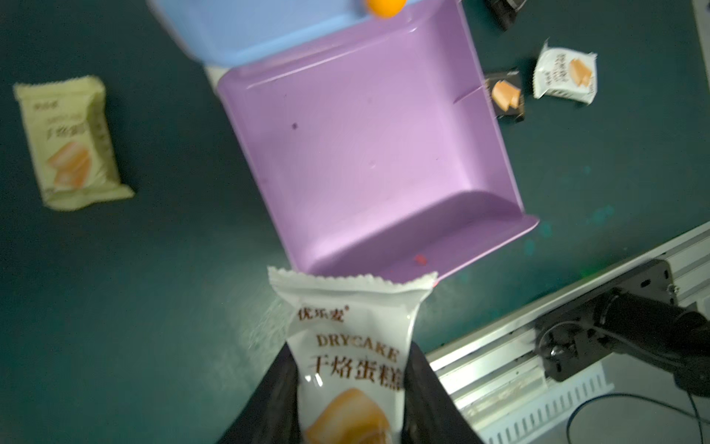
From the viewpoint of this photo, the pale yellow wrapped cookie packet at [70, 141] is 0.18 meters away.
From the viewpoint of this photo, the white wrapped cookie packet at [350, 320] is 0.07 meters away.
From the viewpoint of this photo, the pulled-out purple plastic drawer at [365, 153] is 0.23 meters away.
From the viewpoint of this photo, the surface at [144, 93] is 0.20 meters away.
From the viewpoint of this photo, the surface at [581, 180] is 0.29 meters away.
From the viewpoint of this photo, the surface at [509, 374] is 0.27 meters away.
